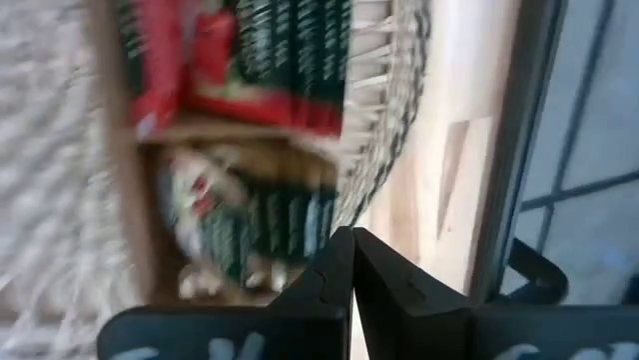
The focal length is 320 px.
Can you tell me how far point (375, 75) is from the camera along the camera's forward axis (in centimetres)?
19.5

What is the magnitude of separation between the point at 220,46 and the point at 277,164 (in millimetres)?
47

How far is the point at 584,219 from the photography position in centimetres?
175.3

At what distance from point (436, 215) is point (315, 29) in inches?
8.01

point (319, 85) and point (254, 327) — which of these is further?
point (319, 85)

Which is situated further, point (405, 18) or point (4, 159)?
point (405, 18)

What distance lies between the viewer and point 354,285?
0.09m

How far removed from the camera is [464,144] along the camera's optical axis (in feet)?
0.80

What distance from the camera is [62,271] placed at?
0.578 feet

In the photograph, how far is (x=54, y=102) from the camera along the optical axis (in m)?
0.15

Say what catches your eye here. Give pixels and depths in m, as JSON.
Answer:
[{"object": "tea sachets", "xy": [225, 69], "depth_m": 0.118}]

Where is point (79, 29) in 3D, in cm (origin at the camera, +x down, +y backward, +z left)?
(-6.6, -13.9, 10.5)

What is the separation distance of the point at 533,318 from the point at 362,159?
0.18 meters

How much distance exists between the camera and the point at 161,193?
134 millimetres

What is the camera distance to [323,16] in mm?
102

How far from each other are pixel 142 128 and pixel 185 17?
0.04 m

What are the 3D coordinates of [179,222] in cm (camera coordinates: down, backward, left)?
(1.7, -13.7, 6.0)

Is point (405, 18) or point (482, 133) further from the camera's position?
point (482, 133)
